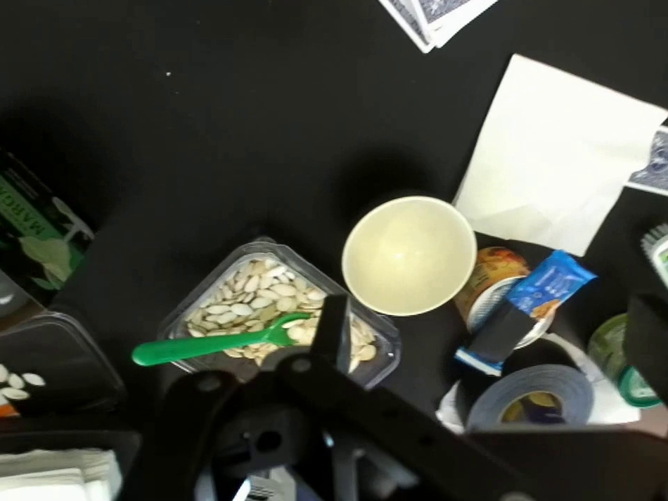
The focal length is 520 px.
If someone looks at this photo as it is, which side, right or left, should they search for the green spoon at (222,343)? left
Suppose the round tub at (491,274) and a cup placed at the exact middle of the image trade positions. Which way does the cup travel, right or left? right
